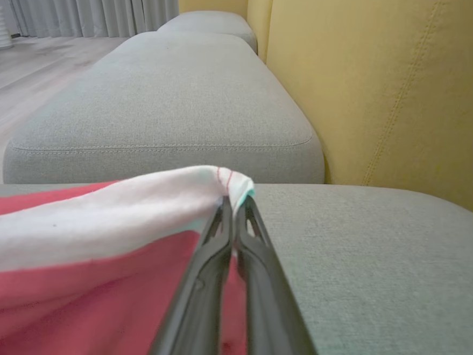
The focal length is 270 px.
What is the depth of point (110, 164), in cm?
41.3
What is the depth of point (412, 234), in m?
0.238
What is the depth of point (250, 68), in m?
0.745
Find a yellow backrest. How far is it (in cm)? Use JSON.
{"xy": [421, 54], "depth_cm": 31.0}
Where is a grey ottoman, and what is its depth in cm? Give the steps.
Location: (179, 103)
Endpoints: (42, 108), (297, 107)
Apparent size = sqrt((297 - 42)^2 + (108 - 107)^2) = 255 px
Physical size: about 49.3 cm
Depth = focal length * physical size / apparent size = 270 * 49.3 / 255 = 52.2 cm
